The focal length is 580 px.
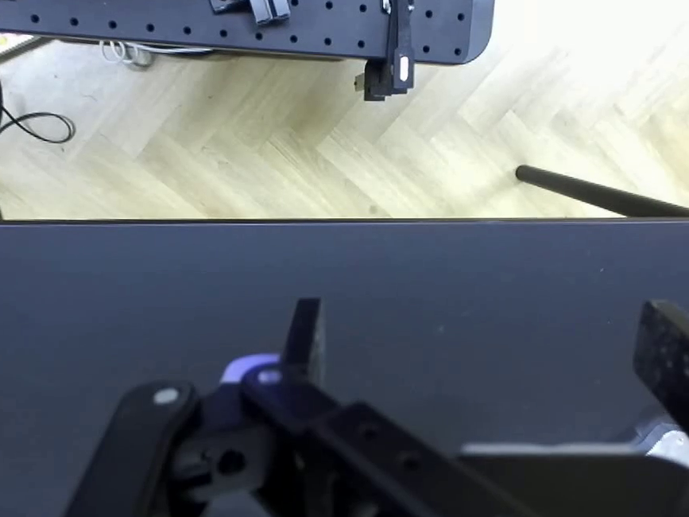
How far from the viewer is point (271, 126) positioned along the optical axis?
1392mm

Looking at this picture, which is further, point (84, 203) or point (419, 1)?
point (84, 203)

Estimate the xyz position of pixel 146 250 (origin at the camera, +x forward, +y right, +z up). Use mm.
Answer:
(594, -197, 8)

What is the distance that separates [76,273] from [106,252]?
0.117ft

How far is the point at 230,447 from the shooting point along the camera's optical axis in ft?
0.38

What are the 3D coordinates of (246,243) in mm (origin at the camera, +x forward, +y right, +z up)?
(602, -99, 15)

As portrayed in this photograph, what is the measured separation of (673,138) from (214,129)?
1.18 meters

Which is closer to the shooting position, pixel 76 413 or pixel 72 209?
pixel 76 413

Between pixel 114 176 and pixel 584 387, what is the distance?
113.0 cm

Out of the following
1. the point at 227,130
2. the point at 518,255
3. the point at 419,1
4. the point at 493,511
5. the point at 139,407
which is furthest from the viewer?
the point at 227,130

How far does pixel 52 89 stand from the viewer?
51.98 inches

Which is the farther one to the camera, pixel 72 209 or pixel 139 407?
pixel 72 209

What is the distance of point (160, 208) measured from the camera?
4.639ft

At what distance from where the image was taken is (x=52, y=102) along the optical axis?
1.33 meters

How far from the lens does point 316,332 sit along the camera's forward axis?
13.8 cm

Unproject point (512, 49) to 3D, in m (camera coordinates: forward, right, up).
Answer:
(1.405, 0.412, 0.511)

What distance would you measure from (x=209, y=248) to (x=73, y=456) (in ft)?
0.89

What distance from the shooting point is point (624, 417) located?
0.70 m

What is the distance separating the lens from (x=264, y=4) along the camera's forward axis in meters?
0.49

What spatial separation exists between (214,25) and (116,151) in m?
0.95

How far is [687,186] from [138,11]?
152.2 cm

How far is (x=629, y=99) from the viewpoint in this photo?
1466mm

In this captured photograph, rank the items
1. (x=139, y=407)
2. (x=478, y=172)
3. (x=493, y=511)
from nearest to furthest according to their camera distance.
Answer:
1. (x=493, y=511)
2. (x=139, y=407)
3. (x=478, y=172)
